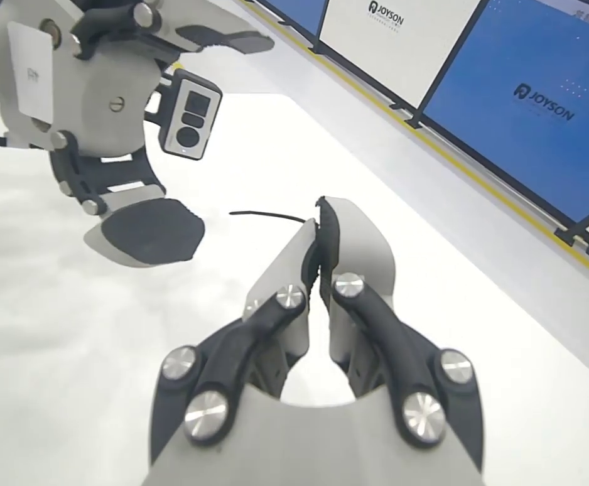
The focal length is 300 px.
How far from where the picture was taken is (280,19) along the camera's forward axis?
2.998 metres

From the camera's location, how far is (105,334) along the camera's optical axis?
0.276 metres

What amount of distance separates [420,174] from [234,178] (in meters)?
1.715

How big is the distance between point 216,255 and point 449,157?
7.304 feet

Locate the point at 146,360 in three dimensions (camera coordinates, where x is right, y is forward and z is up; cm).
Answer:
(-12.5, 27.1, -10.1)

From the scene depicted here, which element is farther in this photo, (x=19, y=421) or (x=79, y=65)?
(x=19, y=421)

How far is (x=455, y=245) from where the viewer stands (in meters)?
1.474

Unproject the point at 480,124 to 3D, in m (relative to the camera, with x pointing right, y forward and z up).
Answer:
(1.415, 1.903, 0.901)

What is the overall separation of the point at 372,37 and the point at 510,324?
2.732 m

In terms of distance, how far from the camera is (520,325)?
1.264 feet

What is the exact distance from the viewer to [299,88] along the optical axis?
2.153m

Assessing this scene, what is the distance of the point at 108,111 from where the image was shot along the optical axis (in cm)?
14.4

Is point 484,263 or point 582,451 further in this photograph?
point 484,263

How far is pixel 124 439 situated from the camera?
23.7cm

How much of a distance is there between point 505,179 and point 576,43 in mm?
889

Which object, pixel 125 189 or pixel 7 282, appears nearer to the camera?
pixel 125 189

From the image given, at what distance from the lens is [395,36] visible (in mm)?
2122
